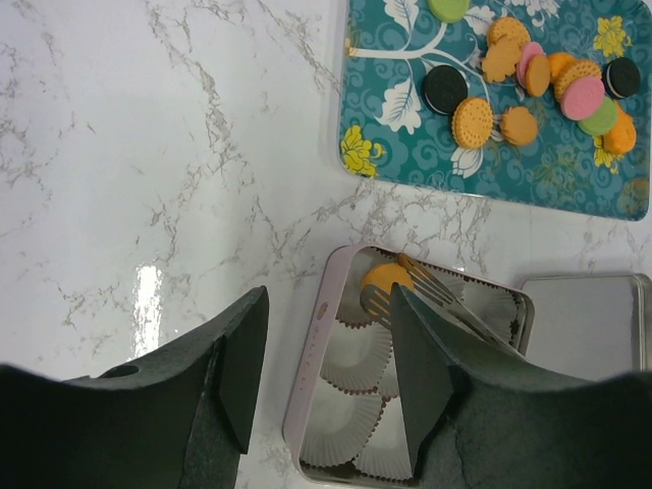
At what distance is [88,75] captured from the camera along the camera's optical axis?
12.01 inches

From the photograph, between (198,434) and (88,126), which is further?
(88,126)

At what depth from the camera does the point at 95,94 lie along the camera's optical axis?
306 mm

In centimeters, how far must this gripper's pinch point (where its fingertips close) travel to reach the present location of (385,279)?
16.2

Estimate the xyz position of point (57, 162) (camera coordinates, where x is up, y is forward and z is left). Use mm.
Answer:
(63, 296, 206)

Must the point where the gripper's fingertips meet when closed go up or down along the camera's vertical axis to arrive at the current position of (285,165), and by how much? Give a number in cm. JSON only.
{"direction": "up", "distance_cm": 8.9}

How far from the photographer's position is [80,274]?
0.977 feet

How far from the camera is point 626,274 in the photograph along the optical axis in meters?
0.45

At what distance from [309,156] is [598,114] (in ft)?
1.07

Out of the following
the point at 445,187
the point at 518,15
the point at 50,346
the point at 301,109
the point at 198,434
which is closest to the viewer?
the point at 198,434

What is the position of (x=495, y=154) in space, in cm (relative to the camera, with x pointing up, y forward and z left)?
(9.4, 40.8, -16.8)

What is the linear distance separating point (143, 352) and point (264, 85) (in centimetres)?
24.3

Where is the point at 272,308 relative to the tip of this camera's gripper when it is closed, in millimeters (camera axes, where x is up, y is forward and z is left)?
(-34, 189, 49)

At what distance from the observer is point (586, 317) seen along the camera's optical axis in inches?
17.25

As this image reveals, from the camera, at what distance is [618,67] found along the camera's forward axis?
1.479 ft

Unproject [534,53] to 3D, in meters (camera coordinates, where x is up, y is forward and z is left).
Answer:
(0.196, 0.401, -0.206)

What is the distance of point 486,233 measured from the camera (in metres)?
0.41

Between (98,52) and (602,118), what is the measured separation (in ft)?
1.62

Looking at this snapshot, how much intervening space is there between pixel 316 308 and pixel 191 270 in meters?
0.11

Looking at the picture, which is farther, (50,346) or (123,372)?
(50,346)

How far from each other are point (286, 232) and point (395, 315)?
0.22m

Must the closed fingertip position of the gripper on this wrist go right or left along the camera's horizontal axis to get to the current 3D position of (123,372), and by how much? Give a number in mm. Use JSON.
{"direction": "left", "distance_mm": 37}

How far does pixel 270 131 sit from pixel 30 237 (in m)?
0.20

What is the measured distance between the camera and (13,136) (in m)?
0.29

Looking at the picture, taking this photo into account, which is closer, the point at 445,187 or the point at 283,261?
the point at 283,261

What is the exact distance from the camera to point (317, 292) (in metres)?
0.35

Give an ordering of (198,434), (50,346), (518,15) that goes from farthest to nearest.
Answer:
(518,15)
(50,346)
(198,434)
